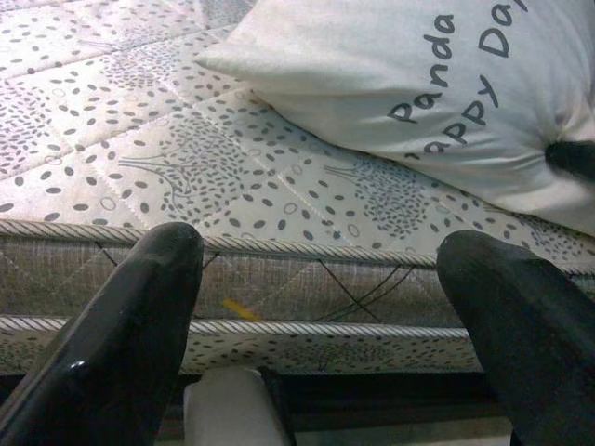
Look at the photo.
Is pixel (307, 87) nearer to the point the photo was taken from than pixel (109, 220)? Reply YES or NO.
NO
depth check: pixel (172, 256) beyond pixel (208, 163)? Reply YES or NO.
NO
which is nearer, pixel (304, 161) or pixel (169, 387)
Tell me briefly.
It looks like pixel (169, 387) is nearer.
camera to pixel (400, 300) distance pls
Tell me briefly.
The depth is 289 mm.
